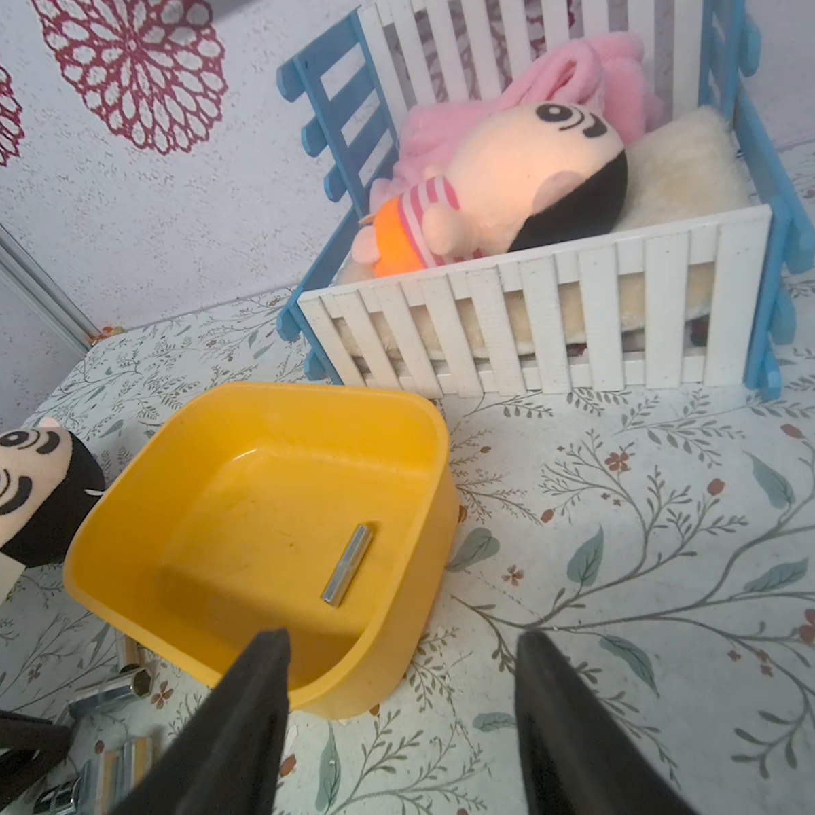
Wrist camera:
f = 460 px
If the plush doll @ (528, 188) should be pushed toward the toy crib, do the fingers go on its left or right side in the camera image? Left
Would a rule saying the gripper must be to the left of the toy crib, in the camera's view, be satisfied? Yes
